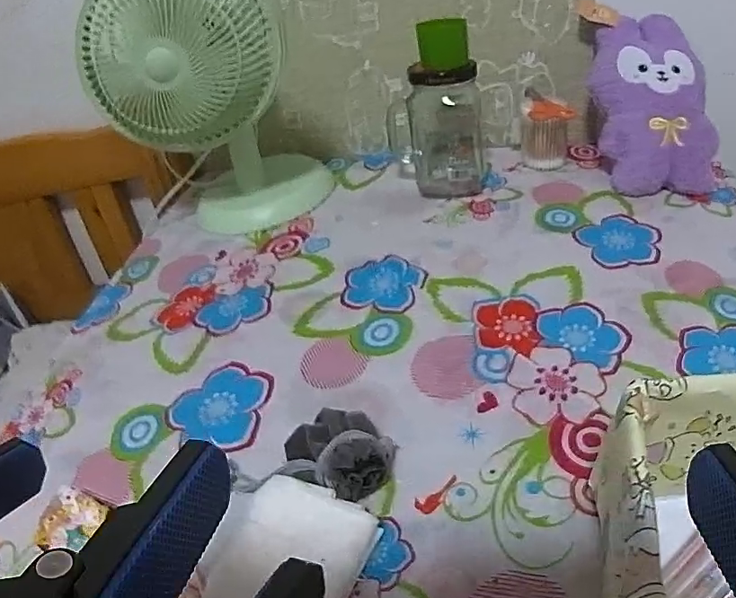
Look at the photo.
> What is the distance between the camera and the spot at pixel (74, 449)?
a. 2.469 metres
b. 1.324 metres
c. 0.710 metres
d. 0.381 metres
d
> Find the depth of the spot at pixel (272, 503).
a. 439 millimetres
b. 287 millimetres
b
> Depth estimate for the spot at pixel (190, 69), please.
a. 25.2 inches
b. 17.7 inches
b
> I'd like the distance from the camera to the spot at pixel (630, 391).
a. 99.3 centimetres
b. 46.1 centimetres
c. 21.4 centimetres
c
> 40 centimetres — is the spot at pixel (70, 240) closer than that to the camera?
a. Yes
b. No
b
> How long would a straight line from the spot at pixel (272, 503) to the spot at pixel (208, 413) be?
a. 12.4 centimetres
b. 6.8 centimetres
a
